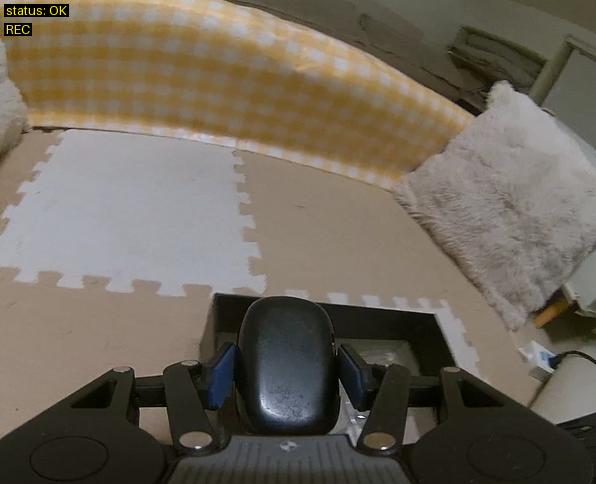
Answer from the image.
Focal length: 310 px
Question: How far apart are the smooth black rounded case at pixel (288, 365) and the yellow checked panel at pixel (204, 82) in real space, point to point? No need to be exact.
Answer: 16 inches

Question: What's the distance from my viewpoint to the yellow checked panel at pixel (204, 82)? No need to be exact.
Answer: 15 inches

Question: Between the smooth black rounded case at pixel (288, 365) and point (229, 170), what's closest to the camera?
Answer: The smooth black rounded case at pixel (288, 365)

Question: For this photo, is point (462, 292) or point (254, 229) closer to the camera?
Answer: Point (254, 229)

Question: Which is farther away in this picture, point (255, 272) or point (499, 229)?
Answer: Point (499, 229)

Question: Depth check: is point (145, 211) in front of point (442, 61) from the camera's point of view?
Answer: Yes

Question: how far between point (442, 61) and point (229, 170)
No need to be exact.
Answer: 79 inches

